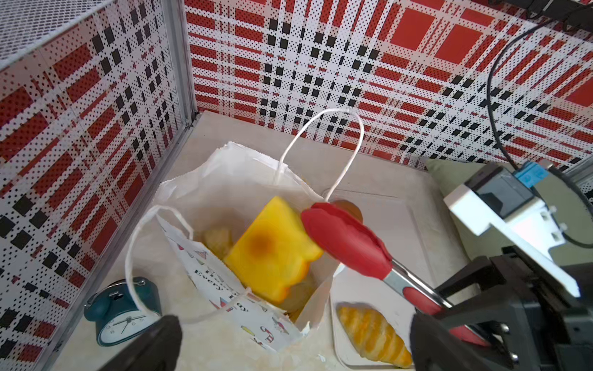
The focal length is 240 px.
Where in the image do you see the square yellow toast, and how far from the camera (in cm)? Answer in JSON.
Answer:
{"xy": [274, 253], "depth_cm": 24.2}

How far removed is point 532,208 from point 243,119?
72.6cm

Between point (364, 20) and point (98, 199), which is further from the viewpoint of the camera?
point (364, 20)

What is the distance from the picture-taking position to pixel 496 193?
172mm

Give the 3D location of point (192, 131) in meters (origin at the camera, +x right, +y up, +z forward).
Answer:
(-0.294, 0.141, 0.676)

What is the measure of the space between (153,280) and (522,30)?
89.3 cm

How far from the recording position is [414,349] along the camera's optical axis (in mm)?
92

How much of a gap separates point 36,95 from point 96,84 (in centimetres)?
10.3

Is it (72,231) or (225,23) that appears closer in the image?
(72,231)

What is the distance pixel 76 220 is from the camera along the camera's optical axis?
0.408 metres

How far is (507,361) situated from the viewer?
0.587 feet

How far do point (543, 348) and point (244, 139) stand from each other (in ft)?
2.216

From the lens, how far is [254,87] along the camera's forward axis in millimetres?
689

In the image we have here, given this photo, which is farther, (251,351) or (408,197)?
(408,197)

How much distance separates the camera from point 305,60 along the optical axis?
623 millimetres

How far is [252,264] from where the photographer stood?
0.810 feet

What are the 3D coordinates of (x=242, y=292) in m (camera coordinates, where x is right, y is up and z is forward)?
(-0.056, -0.104, 0.245)

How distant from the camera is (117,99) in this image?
44.5 centimetres
